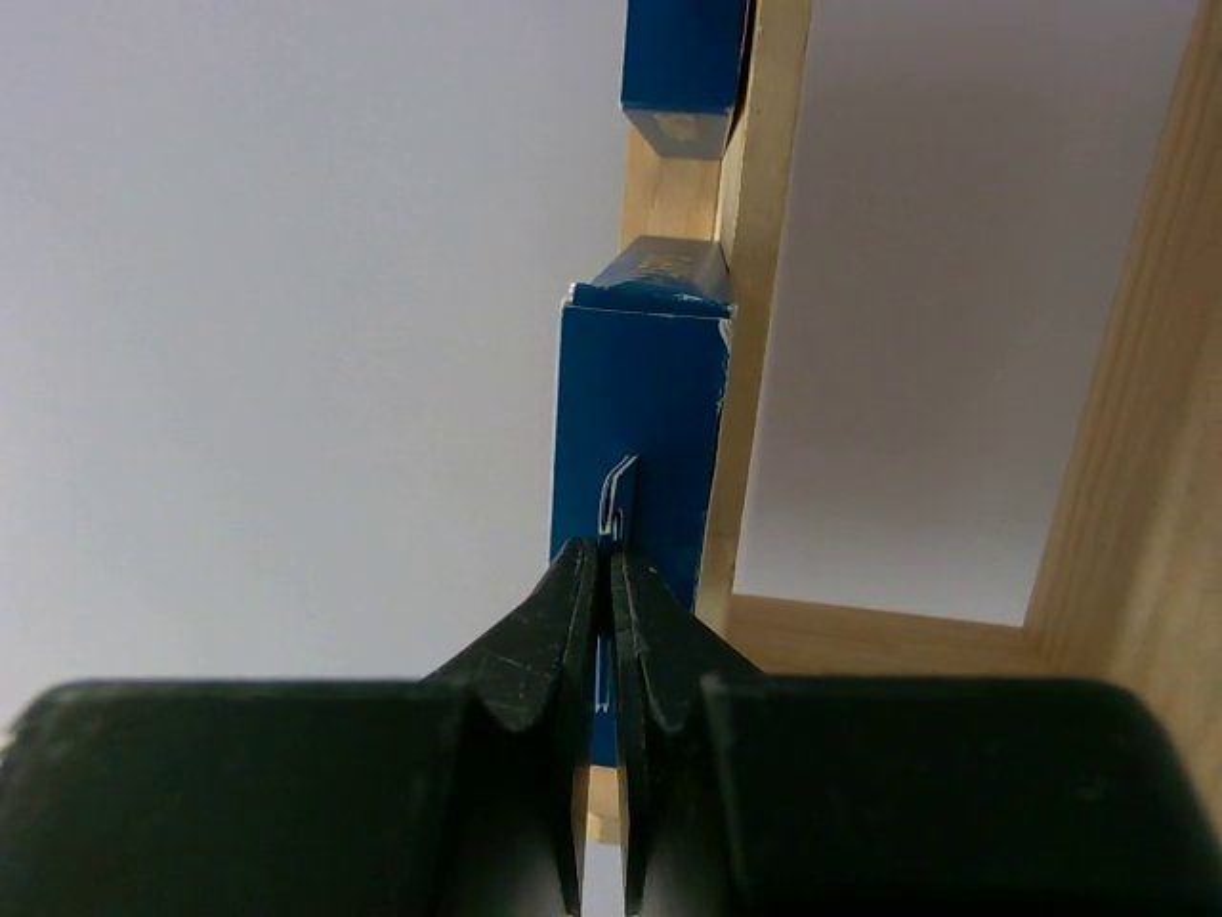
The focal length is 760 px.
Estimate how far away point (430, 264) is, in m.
0.48
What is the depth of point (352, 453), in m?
0.53
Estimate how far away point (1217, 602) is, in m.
0.30
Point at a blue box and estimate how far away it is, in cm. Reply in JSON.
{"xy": [684, 46], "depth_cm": 21.2}
